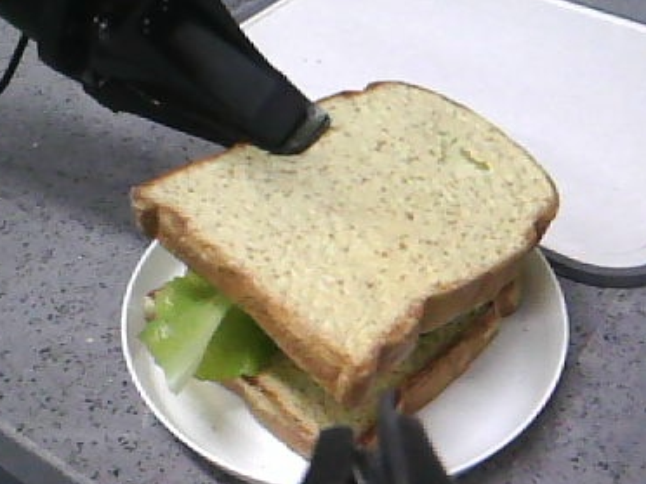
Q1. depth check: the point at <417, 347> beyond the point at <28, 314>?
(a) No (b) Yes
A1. a

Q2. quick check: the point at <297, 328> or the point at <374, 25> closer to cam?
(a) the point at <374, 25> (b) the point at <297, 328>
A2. b

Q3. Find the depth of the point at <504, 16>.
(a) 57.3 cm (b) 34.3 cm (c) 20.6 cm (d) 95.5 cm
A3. a

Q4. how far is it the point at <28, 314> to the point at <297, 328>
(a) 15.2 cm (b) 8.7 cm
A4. a

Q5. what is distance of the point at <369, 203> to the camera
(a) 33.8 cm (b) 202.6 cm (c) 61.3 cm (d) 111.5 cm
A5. a

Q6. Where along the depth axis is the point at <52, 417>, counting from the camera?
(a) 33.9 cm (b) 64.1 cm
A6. a

